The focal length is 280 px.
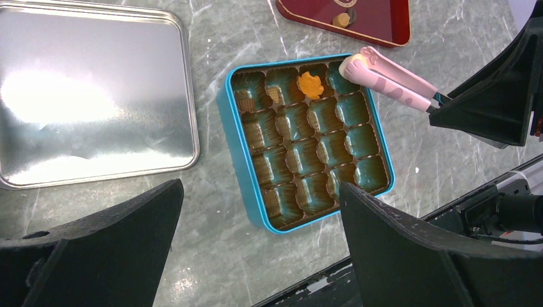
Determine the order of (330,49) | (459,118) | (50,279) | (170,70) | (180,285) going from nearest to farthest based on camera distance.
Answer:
(50,279) < (459,118) < (180,285) < (170,70) < (330,49)

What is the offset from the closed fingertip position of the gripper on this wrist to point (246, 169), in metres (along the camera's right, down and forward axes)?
(-0.020, -0.002, 0.141)

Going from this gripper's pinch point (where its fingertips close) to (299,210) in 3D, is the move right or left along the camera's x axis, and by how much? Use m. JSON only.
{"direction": "right", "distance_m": 0.039}

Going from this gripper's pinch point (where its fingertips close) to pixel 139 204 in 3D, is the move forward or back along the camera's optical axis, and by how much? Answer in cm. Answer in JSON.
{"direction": "back", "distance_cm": 4.5}

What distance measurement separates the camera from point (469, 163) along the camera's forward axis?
1.622ft

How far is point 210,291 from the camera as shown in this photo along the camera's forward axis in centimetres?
30.6

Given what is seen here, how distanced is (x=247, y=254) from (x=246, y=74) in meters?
0.208

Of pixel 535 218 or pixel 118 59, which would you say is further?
pixel 535 218

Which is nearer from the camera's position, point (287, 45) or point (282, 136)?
point (282, 136)

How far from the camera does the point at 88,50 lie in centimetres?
29.0

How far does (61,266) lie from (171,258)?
253 mm

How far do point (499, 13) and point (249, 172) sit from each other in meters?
0.686

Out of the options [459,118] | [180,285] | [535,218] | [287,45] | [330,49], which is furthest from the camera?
[535,218]

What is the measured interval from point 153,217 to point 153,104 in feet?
0.743

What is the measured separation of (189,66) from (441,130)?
0.427m

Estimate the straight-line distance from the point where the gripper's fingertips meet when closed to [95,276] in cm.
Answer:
8.6

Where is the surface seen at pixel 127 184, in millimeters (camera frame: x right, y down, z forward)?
(-151, 31, 288)

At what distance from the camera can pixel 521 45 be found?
0.647 ft

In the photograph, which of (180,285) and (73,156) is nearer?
(73,156)

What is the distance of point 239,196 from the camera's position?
0.331m

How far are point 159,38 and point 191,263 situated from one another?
0.258 m

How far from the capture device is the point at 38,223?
0.843 feet

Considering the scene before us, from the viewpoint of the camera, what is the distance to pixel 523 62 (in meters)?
0.204

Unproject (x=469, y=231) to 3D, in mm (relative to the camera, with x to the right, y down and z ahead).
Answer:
(336, 128, 461)

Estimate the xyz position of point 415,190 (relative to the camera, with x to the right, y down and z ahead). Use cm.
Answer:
(23.0, 5.7, 43.7)

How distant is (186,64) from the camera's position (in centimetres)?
32.5

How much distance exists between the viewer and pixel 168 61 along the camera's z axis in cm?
31.9
